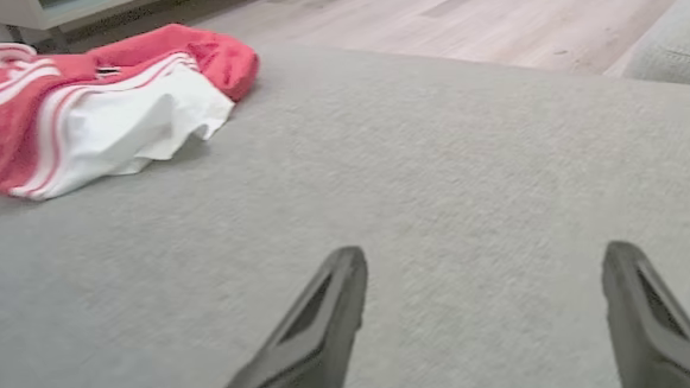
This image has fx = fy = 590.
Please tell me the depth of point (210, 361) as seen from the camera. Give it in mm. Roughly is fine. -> 225 mm.
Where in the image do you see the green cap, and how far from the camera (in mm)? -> Not in view.
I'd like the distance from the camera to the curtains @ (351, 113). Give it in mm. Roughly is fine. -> Can't see any curtains.
